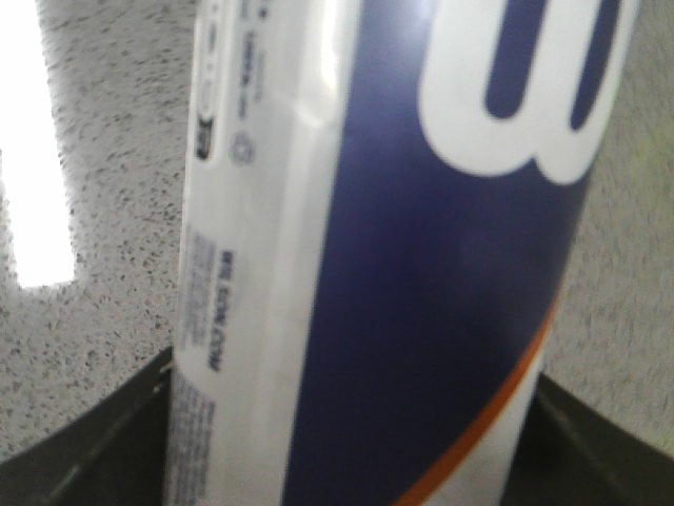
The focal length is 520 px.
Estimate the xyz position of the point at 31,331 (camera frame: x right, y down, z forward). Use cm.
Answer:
(-12.4, 3.7, 21.4)

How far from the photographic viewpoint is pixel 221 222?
63 mm

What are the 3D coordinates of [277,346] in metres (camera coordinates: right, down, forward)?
(-0.007, 0.013, 0.063)

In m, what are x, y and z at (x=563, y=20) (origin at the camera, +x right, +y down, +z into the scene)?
(0.026, -0.025, 0.060)

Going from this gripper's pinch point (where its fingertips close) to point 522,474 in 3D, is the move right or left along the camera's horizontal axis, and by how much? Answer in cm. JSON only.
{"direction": "right", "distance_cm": 3.0}

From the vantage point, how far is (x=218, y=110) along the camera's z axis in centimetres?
6.2

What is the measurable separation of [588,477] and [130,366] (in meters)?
0.199

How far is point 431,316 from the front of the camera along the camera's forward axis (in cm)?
6.4

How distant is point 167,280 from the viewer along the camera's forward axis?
229 mm

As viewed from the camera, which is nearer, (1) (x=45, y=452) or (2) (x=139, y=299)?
(1) (x=45, y=452)

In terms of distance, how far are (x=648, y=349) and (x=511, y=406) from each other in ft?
0.942

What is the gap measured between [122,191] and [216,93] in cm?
17.6

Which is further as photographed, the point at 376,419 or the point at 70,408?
the point at 70,408

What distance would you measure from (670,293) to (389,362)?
1.039 feet

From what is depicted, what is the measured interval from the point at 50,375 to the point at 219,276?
192mm

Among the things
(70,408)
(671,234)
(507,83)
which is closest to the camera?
(507,83)

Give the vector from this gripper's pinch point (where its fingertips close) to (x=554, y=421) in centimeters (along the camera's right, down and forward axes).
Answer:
(3.1, -0.4, -3.6)

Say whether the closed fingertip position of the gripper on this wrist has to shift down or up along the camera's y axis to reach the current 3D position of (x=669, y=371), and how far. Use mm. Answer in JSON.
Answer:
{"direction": "down", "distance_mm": 47}

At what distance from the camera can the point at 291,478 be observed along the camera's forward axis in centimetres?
6.8

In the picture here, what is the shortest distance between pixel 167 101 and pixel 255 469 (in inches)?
7.54

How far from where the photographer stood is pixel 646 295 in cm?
30.8

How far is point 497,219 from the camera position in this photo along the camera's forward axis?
0.064 metres

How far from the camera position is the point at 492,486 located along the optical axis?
8.1 centimetres

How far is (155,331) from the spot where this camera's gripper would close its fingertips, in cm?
13.8

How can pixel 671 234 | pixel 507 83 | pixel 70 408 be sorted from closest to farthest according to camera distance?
1. pixel 507 83
2. pixel 70 408
3. pixel 671 234

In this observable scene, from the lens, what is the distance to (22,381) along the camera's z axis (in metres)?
0.214

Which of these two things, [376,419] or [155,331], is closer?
[376,419]
